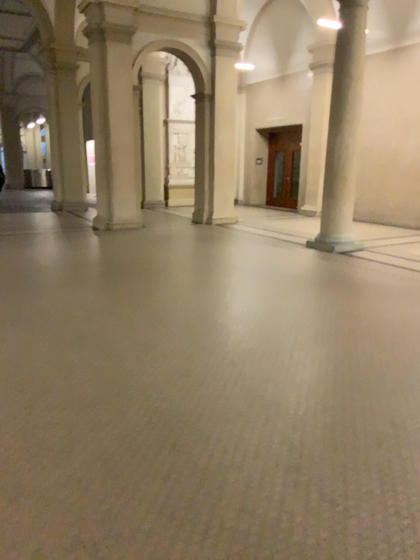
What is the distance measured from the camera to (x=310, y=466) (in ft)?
7.66

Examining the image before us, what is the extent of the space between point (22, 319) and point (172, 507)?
2.94m

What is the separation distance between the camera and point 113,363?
3482mm

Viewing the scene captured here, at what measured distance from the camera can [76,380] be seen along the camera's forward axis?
320 cm

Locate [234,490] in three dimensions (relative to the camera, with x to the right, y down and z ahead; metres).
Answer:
(0.12, 1.01, 2.15)

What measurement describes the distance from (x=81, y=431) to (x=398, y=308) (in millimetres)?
3603

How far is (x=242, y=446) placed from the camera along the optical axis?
2.48 metres

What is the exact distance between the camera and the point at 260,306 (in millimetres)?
4867

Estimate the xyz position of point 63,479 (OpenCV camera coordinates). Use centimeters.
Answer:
(-70, 98, 219)

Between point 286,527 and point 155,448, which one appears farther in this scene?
point 155,448

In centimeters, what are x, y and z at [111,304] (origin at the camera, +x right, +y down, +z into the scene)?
(-103, 32, 487)

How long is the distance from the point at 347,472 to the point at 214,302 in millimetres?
2849

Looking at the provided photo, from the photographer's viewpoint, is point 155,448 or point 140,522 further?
point 155,448

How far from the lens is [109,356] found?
3.60 m

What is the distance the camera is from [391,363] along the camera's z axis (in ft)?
11.6

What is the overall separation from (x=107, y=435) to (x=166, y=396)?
1.77 feet

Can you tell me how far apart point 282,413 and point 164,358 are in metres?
1.11

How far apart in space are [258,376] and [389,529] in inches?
58.0

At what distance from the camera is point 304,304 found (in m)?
4.96

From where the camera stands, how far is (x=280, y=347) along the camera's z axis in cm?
381
